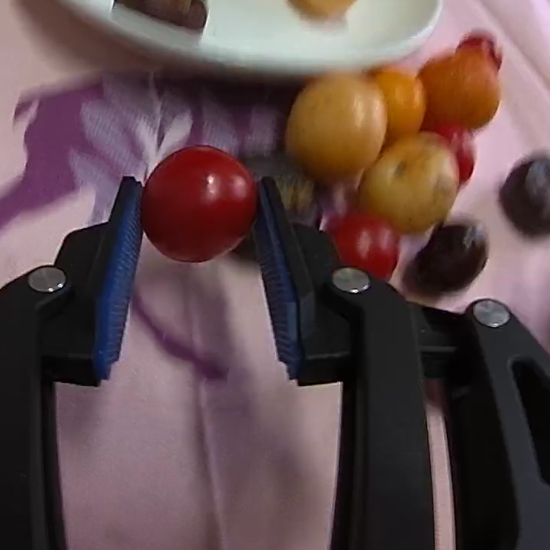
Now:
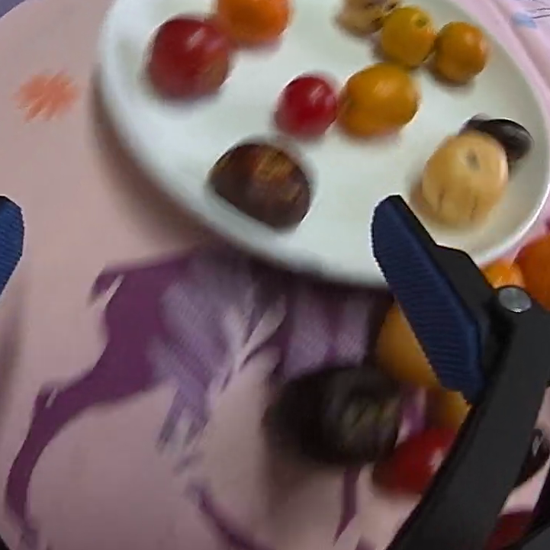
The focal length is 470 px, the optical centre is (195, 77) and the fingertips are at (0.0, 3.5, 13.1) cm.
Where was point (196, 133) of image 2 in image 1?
out of view
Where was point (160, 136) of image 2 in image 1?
out of view
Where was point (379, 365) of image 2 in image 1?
[291, 156]
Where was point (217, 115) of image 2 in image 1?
out of view
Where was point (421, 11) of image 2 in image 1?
out of view
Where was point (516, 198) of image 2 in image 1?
[404, 19]
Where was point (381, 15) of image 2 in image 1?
out of view
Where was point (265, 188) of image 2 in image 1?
[165, 2]
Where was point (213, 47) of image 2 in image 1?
out of view
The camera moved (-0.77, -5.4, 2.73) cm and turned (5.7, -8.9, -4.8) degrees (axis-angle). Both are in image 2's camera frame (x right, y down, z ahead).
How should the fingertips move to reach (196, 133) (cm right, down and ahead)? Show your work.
In image 1: out of view, so can't triangulate
Estimated depth: about 22.1 cm
Right of the camera = (x - centre x) * depth / focal length = (196 - 195) * 22.1 / 470 = 0.0 cm
Down from the camera = (y - centre y) * depth / focal length = (133 - 77) * 22.1 / 470 = 2.6 cm
Offset = (right, down, depth) - fingertips = (0.0, 2.6, 22.1) - (0.0, 3.5, 13.1) = (0.0, -0.9, 9.0) cm
Would the fingertips close on that exact spot? no
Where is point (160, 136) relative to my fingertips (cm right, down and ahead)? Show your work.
In image 1: out of view, so can't triangulate
Estimated depth: about 21.1 cm
Right of the camera = (x - centre x) * depth / focal length = (160 - 195) * 21.1 / 470 = -1.6 cm
Down from the camera = (y - centre y) * depth / focal length = (136 - 77) * 21.1 / 470 = 2.6 cm
Offset = (right, down, depth) - fingertips = (-1.6, 2.6, 21.1) - (0.0, 3.5, 13.1) = (-1.6, -0.9, 8.0) cm
Would the fingertips close on that exact spot? no
